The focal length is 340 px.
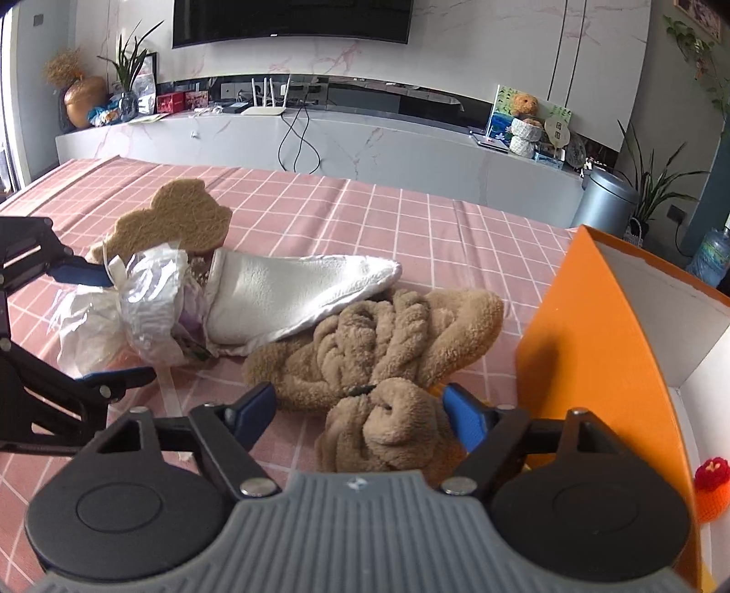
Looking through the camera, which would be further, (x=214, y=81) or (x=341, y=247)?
(x=214, y=81)

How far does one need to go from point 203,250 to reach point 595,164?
5.434 ft

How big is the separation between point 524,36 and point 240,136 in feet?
4.437

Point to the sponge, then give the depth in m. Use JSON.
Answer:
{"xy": [176, 221], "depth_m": 0.232}

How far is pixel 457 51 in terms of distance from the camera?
113.8 cm

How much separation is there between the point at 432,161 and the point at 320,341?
1.295 m

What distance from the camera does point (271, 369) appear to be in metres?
0.170

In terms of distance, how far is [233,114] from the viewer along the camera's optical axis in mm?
1263

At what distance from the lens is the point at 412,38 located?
113.3 cm

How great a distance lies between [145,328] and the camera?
0.165 meters

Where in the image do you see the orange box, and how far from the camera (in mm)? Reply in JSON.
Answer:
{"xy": [607, 329], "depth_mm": 123}

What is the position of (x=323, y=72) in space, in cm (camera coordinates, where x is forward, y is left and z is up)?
(130.3, 17.1, 108.1)

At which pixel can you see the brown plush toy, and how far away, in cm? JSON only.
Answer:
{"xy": [379, 351], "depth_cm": 16.2}

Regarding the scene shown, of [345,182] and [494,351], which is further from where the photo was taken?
[345,182]

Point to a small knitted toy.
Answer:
(712, 488)

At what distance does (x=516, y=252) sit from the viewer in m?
0.363

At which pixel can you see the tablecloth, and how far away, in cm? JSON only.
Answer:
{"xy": [411, 219], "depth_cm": 38.5}

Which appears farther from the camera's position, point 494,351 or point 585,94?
point 585,94

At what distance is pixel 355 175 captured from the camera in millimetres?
1371

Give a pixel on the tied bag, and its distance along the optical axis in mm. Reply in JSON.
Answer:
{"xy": [137, 310], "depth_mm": 164}

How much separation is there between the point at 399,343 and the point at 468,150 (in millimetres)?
1313

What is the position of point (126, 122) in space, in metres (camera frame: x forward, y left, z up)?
(1.311, 1.257, 0.995)

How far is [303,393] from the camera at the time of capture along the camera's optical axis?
0.159m
